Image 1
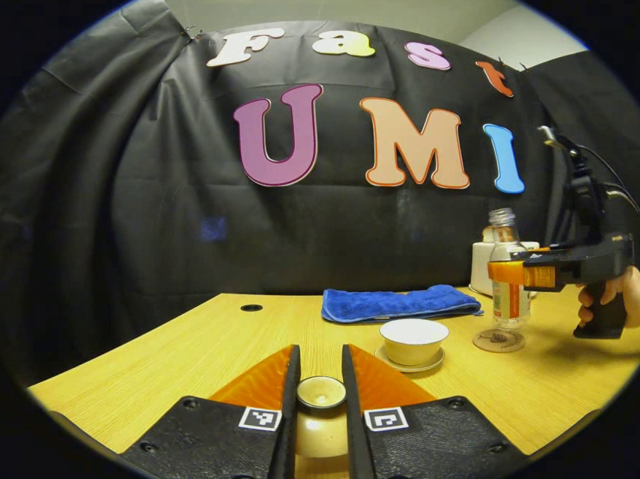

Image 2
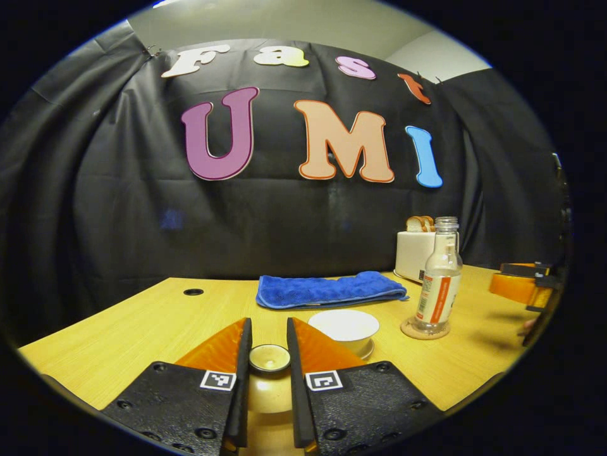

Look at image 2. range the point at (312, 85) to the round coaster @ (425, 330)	82 cm
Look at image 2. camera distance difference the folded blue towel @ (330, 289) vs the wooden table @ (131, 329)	21 cm
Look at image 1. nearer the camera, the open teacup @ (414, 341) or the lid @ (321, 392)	the lid
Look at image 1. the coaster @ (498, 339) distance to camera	27 cm
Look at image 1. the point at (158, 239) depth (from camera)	55 cm
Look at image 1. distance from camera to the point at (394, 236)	64 cm
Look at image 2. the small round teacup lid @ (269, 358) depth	9 cm
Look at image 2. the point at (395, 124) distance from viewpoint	62 cm
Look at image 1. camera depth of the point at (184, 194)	60 cm
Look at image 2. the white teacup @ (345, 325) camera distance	22 cm
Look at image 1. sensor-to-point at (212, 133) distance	61 cm
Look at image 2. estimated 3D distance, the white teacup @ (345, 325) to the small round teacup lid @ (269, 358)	15 cm
